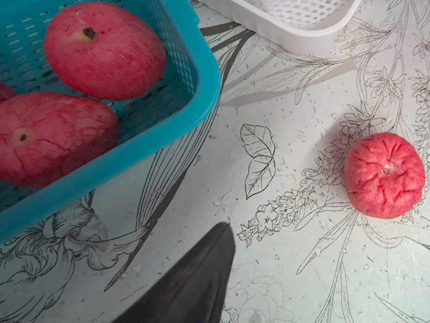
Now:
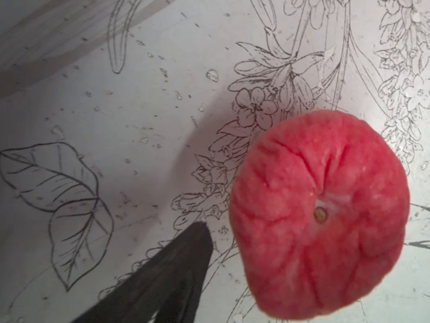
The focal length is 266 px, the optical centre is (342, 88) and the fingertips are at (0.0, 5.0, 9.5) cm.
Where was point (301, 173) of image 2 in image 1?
[383, 148]
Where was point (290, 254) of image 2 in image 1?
[375, 177]
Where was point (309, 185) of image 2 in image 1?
[385, 153]
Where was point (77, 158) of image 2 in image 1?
[270, 136]
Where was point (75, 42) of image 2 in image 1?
[284, 88]
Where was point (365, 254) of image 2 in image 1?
[404, 188]
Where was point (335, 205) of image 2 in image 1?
[393, 166]
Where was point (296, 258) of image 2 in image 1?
[377, 179]
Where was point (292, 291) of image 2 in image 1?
[374, 191]
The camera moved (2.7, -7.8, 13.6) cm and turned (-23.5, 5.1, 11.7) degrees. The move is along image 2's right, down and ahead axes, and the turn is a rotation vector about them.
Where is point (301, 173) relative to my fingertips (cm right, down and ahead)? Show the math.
Match in image 1: (383, 148)
Lens distortion: small
Without the rotation = (383, 148) rotated by (23.5, -5.1, -11.7) degrees = (359, 31)
Parallax in y = 31 - 173 = -142 px
Pixels from centre = 31 - 88 = -57 px
Depth = (focal length × move down - pixels from centre × move ahead) / parallax = (266 × (-7.8) - (-57) × 13.6) / (-142) = (-2074.8 - (-775.2)) / (-142) = -1299.6 / (-142) = 9.2 cm
Right of the camera ≈ -1.4 cm
Down from the camera ≈ 2.7 cm
From the fingertips = (right, down, depth) - fingertips = (-1.4, 2.7, 9.2) - (0.0, 5.0, 9.5) = (-1.4, -2.3, -0.3) cm
Between the fingers? no
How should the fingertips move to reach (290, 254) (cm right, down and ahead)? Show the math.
Match in image 1: (375, 177)
Lens distortion: small
Without the rotation = (375, 177) rotated by (23.5, -5.1, -11.7) degrees = (356, 59)
Parallax in y = 59 - 254 = -195 px
Pixels from centre = 59 - 88 = -29 px
Depth = (focal length × move down - pixels from centre × move ahead) / parallax = (266 × (-7.8) - (-29) × 13.6) / (-195) = (-2074.8 - (-394.4)) / (-195) = -1680.4 / (-195) = 8.6 cm
Right of the camera ≈ -1.7 cm
Down from the camera ≈ 5.0 cm
From the fingertips = (right, down, depth) - fingertips = (-1.7, 5.0, 8.6) - (0.0, 5.0, 9.5) = (-1.7, 0.0, -0.9) cm
Between the fingers? yes
